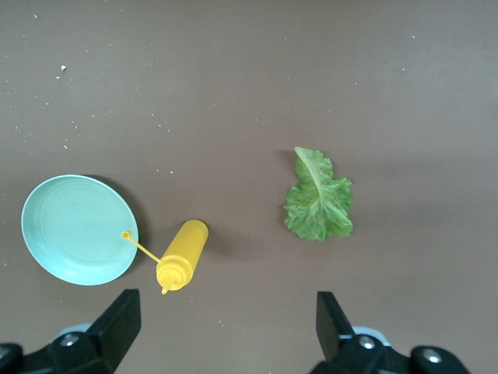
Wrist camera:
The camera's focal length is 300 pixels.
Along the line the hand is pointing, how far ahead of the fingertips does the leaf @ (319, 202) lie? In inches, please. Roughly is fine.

Looks like 13 in.

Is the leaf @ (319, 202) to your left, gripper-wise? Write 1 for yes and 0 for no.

0

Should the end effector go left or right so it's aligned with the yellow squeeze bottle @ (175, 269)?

left

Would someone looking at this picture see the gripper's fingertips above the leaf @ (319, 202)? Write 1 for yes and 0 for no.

0.

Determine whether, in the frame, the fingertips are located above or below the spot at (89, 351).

In the frame, the fingertips are above the spot at (89, 351).

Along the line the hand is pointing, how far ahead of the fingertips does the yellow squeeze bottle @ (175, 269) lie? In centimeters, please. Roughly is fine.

Around 21 cm forward.

